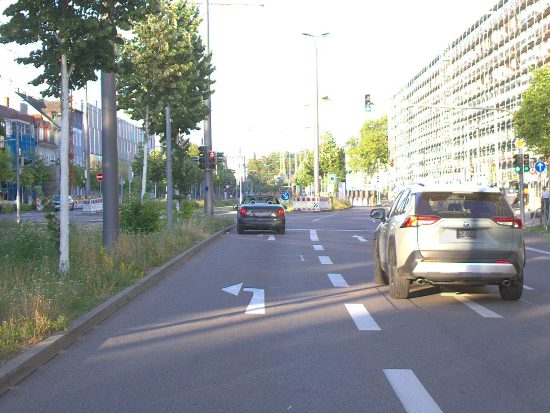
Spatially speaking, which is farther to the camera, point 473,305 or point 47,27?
point 47,27

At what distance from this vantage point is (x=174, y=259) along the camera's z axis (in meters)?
23.1

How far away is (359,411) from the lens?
8319 millimetres

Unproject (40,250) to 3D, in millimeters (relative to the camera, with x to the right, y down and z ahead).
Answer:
(-3856, 710, 19337)

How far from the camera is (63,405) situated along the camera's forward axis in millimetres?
8333

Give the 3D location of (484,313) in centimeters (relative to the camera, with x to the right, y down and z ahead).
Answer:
(272, 138, 1533)

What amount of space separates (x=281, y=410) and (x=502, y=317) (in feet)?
23.2

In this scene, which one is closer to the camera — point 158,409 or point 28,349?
point 158,409

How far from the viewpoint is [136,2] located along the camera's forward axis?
62.4 ft

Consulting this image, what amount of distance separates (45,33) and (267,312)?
248 inches

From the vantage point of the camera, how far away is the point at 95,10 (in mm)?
18963

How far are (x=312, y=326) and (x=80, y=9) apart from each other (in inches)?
324

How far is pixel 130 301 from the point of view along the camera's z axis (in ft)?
49.7

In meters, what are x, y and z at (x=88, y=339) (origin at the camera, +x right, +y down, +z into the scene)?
(-1.90, 1.34, 11.95)

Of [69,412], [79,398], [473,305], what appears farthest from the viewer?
[473,305]

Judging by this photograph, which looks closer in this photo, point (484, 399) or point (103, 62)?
point (484, 399)

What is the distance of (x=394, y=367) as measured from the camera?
10.5 m

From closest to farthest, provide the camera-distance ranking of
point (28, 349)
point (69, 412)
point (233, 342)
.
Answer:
point (69, 412)
point (28, 349)
point (233, 342)

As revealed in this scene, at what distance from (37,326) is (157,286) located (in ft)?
23.7

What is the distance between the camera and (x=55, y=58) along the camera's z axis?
19000 millimetres

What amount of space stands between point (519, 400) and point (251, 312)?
6510 mm

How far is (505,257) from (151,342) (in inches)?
219

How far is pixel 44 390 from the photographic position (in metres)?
8.97
